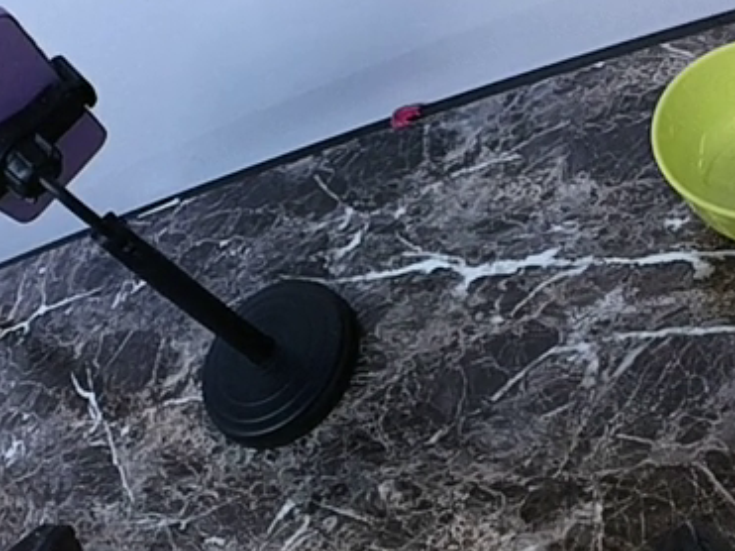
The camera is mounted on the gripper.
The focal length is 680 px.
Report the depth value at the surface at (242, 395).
I'd say 0.401 meters.
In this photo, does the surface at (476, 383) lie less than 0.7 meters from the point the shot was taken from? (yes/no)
yes
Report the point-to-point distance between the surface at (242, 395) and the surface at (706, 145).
That's roughly 0.296 meters.
